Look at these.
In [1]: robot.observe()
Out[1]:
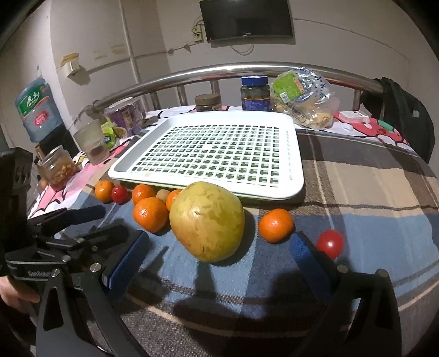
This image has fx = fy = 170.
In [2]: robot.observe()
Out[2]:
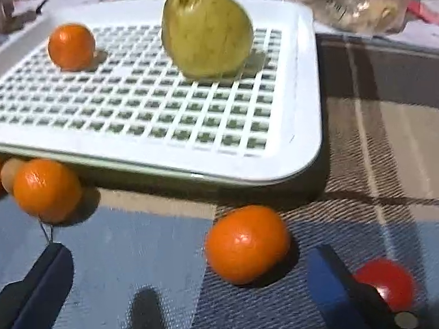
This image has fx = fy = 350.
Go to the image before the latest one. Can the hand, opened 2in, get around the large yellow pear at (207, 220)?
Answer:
no
